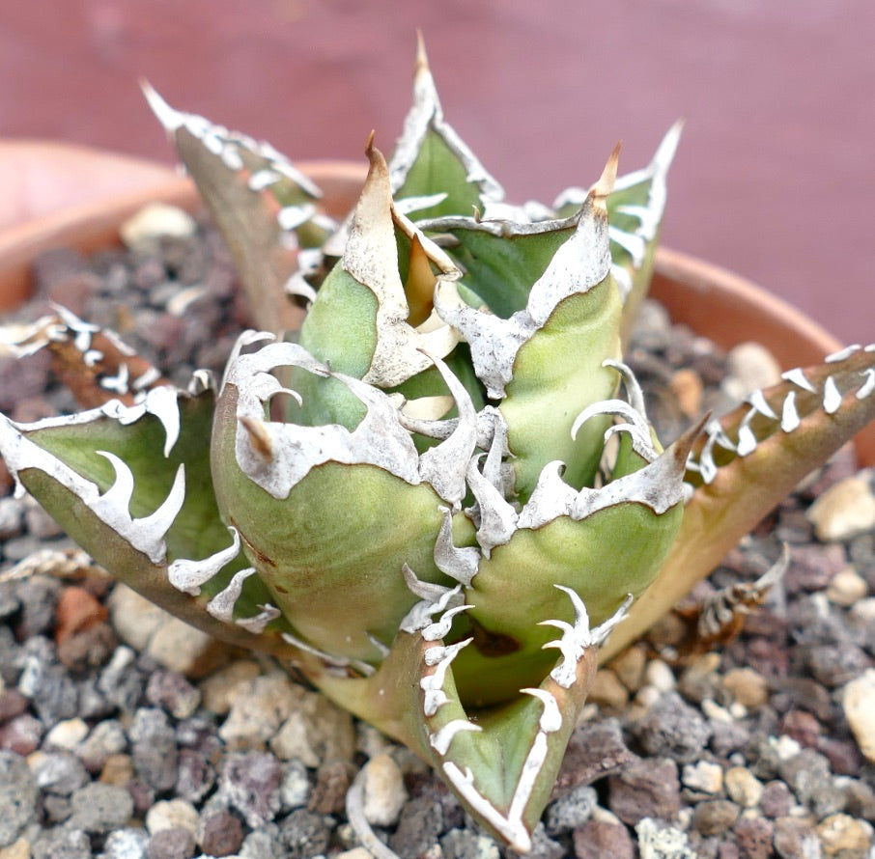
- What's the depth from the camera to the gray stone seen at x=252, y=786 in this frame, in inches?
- approx. 6.8 inches
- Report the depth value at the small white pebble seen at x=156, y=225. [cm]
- approx. 24.6 centimeters
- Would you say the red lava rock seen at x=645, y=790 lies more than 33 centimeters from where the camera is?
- no
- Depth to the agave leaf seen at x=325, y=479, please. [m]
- approx. 0.139 meters
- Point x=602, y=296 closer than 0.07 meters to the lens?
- no
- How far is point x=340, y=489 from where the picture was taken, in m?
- approx. 0.140 meters
